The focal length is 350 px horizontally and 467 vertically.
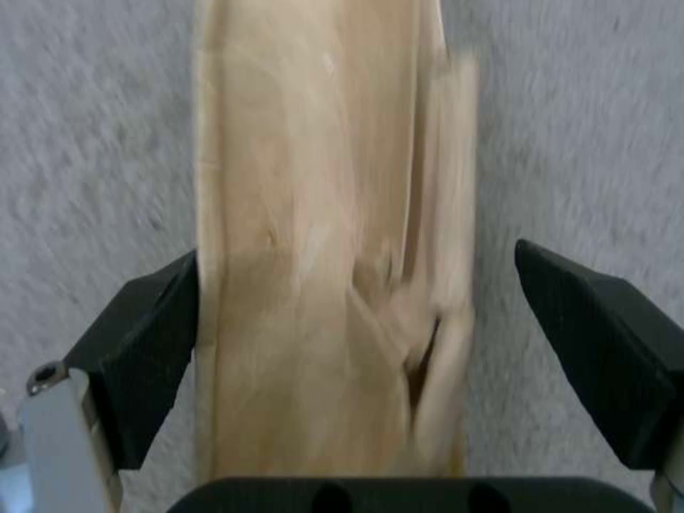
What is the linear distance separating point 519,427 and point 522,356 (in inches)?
0.80

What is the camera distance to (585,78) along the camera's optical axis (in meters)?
0.148

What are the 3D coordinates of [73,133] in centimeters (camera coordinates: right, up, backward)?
(-9.3, 3.3, -11.9)

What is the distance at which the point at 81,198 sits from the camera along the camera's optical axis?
0.387 feet

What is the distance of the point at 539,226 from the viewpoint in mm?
137

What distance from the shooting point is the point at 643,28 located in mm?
153

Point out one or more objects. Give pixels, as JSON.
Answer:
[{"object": "brown paper bag", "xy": [320, 249]}]

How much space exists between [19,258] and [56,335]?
0.022 meters

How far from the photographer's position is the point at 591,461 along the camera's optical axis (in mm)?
131

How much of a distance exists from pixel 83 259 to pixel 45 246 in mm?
11

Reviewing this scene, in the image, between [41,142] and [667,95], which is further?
[667,95]

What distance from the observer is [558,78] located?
0.145m

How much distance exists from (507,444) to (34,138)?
188 mm

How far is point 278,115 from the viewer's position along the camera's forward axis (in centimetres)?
12.7

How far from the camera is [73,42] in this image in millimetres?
123

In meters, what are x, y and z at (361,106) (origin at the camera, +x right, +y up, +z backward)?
(0.007, 0.042, -0.127)

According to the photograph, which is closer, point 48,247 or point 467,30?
point 48,247
